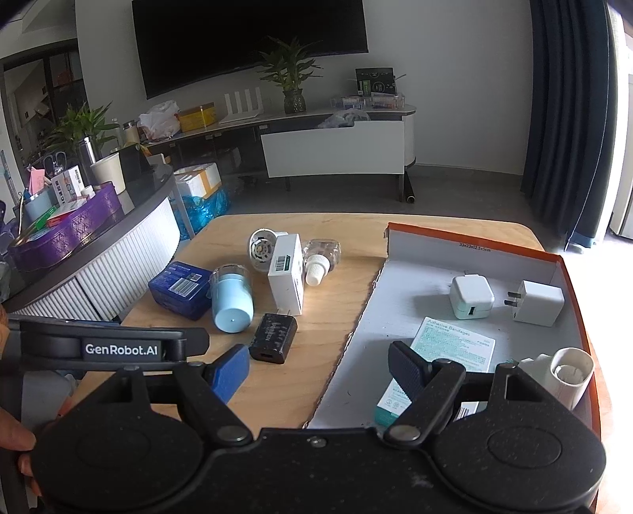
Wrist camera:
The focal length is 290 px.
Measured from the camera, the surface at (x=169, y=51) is 118.7cm away.
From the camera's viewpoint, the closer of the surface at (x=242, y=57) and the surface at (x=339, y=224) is the surface at (x=339, y=224).
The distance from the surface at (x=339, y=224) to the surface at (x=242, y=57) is 138.1cm.
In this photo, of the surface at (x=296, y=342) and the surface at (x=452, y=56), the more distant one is the surface at (x=452, y=56).
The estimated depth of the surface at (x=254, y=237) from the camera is 34.5cm.
